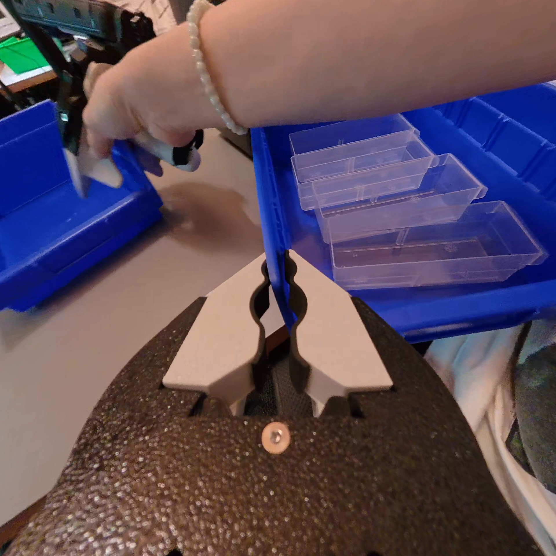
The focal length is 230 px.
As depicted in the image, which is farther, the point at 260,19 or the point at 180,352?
the point at 260,19

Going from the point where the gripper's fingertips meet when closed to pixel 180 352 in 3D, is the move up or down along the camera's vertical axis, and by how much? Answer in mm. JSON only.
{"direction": "down", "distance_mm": 38}

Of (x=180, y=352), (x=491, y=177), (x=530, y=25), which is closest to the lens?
(x=180, y=352)

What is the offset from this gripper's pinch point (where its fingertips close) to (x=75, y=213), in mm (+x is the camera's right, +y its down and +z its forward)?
(-309, -83, 203)

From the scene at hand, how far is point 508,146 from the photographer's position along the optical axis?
19.3 cm

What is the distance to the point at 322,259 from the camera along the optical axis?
0.231 metres

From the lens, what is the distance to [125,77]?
162 mm

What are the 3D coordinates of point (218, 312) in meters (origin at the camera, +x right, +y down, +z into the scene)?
(-0.023, 0.013, 0.089)

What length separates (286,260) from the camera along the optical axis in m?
0.125

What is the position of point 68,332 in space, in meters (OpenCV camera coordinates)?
(-0.215, 0.056, 0.239)

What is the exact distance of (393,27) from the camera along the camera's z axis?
0.105m

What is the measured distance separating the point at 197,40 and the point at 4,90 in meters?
1.707

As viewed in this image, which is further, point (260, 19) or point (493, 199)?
point (493, 199)

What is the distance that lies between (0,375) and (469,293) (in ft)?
1.417

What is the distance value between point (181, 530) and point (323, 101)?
7.23 inches

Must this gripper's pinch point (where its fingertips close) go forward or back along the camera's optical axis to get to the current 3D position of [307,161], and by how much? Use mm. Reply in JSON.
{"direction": "forward", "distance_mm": 129}

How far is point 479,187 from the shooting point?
20.7cm

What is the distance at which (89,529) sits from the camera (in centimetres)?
3.8

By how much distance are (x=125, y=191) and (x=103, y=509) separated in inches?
16.69

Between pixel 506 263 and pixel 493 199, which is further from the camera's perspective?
pixel 493 199

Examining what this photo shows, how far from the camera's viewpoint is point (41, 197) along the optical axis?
400mm

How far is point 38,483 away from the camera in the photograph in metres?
0.168

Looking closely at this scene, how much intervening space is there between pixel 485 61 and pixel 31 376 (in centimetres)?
39.4

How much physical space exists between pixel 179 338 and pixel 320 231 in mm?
203

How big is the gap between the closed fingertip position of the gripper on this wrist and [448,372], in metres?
0.158

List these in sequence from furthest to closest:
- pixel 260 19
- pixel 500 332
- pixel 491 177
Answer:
pixel 491 177
pixel 500 332
pixel 260 19

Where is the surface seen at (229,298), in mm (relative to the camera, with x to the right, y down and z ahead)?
(-20, 8, 96)
